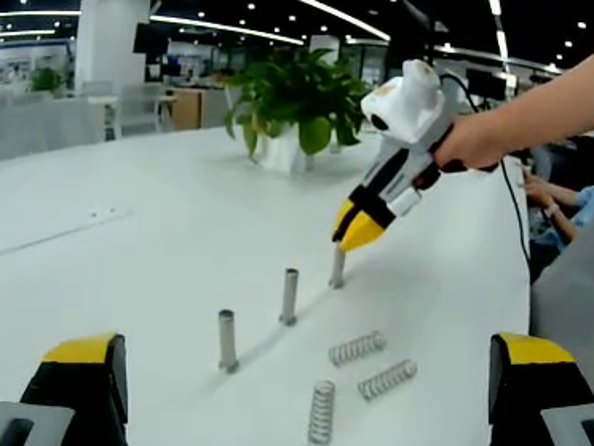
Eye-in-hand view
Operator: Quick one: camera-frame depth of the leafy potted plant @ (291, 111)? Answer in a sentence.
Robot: The depth of the leafy potted plant @ (291, 111) is 0.697 meters.
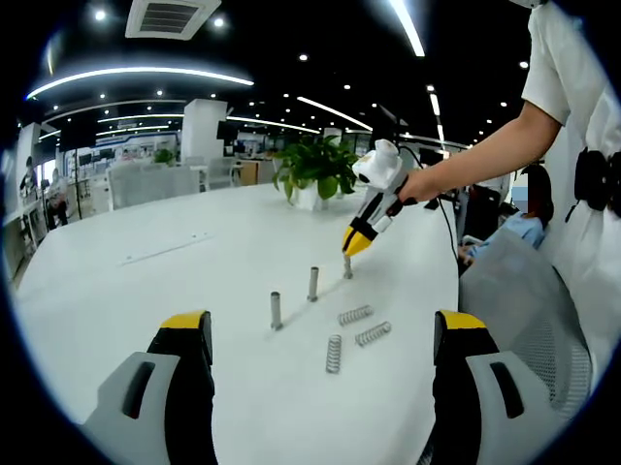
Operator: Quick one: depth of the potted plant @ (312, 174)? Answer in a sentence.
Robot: The depth of the potted plant @ (312, 174) is 0.716 meters.
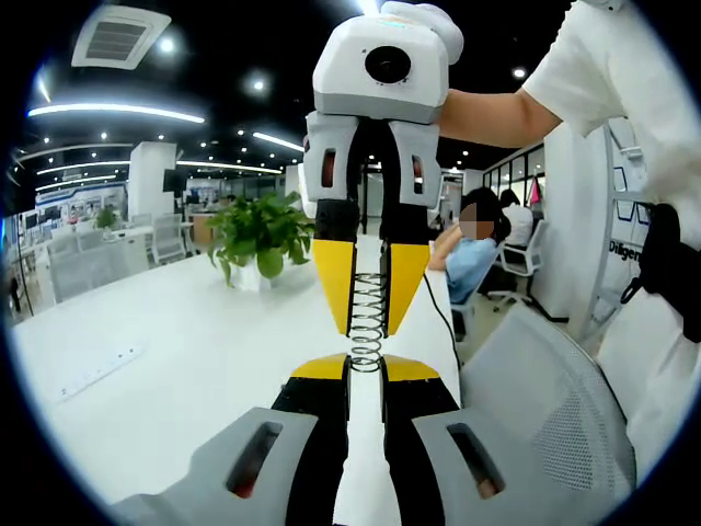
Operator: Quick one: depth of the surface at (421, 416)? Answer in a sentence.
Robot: The depth of the surface at (421, 416) is 0.059 meters.
